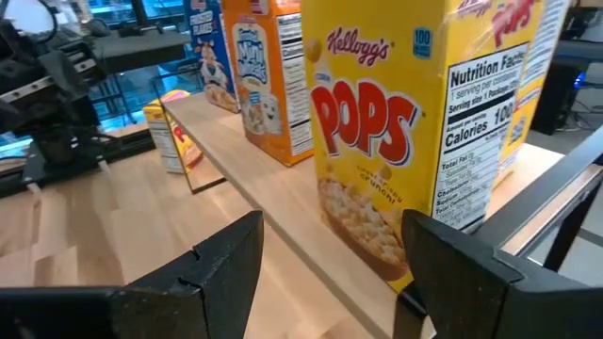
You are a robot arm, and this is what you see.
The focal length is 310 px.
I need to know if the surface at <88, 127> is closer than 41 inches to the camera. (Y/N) Y
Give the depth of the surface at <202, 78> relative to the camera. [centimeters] 37.1
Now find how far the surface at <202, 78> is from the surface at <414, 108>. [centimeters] 33.0
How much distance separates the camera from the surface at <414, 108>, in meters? 0.100
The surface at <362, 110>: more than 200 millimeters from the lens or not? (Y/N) N
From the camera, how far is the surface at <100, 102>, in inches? 113.8
